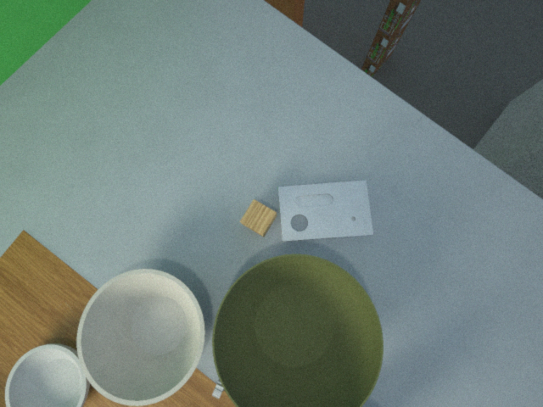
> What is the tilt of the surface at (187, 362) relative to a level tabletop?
63 degrees.
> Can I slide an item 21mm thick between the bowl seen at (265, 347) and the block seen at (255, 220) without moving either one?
Yes.
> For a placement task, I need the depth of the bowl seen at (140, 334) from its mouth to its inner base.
54mm.
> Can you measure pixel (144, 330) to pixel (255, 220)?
203mm.
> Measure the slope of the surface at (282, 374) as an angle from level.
45 degrees.
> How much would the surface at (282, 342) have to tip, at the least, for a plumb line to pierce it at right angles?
0 degrees.
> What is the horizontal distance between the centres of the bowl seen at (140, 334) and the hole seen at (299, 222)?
227mm.
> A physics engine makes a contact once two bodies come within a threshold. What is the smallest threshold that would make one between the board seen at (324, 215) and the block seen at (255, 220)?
4mm.
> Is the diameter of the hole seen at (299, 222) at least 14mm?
Yes.
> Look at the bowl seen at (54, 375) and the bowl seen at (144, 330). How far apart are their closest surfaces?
30mm.
